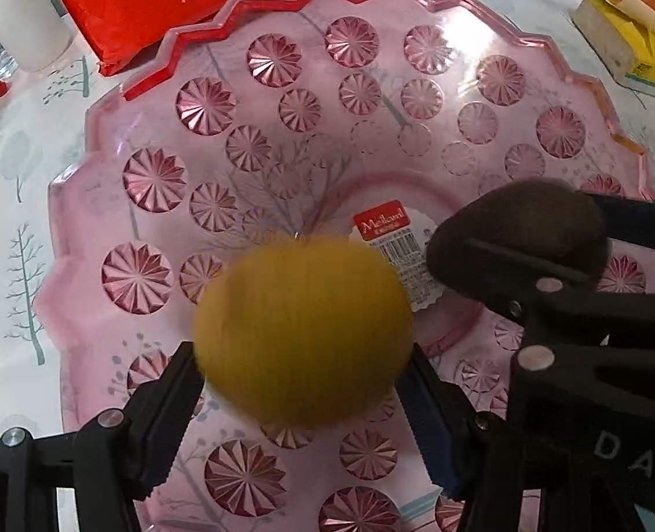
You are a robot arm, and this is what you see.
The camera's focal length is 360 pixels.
Q: What's the depth of the spot at pixel [17, 162] in this frame? No need to be exact.
A: That's 18 cm.
Q: What depth does the camera see the spot at pixel [422, 331] at? No need to be exact.
A: 16 cm from the camera.
Q: Can you tell how far the spot at pixel [113, 197] is from the camera? No need to be exact.
A: Somewhere near 12 cm.
Q: Which of the spot at pixel [20, 226] or the spot at pixel [99, 347] is the shorter distance from the camera?
A: The spot at pixel [99, 347] is the nearer one.
Q: Estimate the depth separation of the spot at pixel [369, 182] relative to the spot at pixel [339, 522]. No need to be exact.
A: The spot at pixel [369, 182] is farther by 8 cm.
Q: Next, the distance between the spot at pixel [422, 331] and the spot at pixel [369, 182]. No need to be exact.
A: Just about 8 cm.
